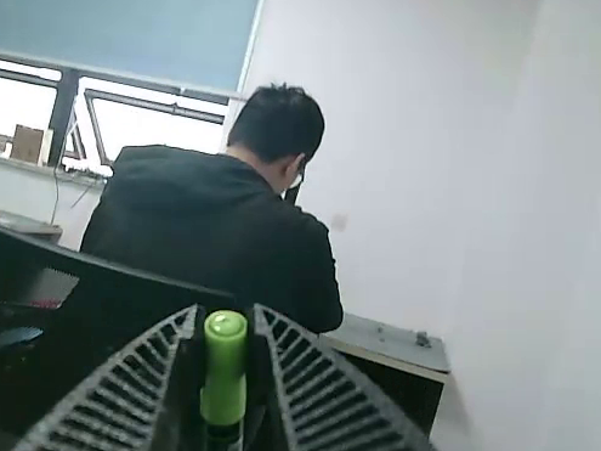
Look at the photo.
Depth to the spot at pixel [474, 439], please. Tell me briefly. Somewhere near 1.80 meters.
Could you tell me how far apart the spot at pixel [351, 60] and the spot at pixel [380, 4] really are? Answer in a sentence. The distance is about 0.22 meters.
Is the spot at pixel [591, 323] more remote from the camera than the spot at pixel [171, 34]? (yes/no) No
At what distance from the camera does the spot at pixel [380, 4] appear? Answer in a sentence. The spot at pixel [380, 4] sits about 2.03 meters away.
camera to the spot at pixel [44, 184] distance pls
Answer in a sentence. It's roughly 2.31 meters from the lens.
